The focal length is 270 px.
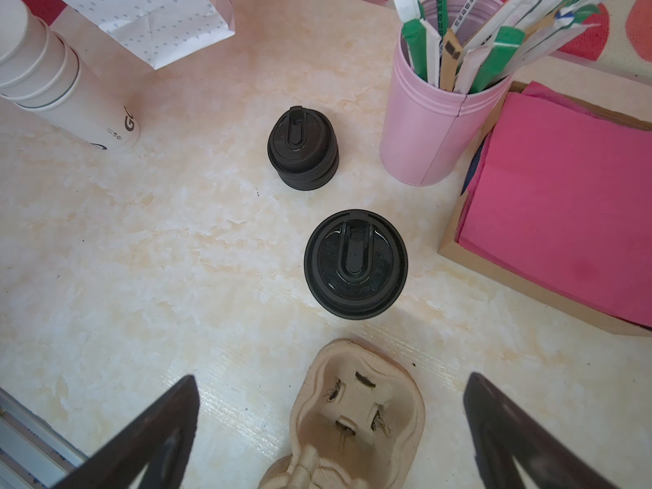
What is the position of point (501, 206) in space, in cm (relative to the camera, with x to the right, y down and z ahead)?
(19.2, -3.9, 29.7)

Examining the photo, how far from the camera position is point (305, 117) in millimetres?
333

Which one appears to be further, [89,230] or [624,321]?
[89,230]

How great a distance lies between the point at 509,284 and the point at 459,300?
0.057 meters

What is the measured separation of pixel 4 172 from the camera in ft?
1.386

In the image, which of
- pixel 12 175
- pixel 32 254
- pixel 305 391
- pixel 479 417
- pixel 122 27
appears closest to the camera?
pixel 479 417

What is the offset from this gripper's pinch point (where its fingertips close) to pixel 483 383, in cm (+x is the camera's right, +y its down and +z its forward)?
(5.1, -0.6, -0.6)

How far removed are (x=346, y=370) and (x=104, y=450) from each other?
0.237 meters

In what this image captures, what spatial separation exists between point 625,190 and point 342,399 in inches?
14.37

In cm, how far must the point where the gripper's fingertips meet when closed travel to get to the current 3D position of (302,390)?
16.9

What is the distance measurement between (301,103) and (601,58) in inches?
17.79

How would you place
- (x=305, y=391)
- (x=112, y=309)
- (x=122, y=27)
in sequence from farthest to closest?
(x=112, y=309) > (x=122, y=27) > (x=305, y=391)

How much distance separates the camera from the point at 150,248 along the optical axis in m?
0.375

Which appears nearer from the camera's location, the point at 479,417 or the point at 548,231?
the point at 479,417

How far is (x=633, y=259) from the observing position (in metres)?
0.277

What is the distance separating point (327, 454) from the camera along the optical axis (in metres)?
0.242

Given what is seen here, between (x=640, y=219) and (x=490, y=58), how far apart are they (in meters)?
0.269

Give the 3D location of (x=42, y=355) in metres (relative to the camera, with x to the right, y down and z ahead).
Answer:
(-0.359, 0.131, 0.353)

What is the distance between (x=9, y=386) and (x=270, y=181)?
402 millimetres

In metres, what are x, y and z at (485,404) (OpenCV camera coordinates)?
(0.052, 0.048, 0.090)

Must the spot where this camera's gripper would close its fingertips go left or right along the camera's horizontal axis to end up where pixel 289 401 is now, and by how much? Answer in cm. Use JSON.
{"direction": "left", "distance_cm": 4.2}

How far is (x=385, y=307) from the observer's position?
224 millimetres

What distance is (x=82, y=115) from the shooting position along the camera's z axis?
0.334 metres

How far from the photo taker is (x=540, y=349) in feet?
1.016

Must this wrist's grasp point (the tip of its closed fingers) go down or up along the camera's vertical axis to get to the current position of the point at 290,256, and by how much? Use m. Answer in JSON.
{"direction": "up", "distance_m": 0.035}

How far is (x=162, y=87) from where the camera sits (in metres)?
0.438

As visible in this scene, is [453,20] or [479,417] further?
[453,20]
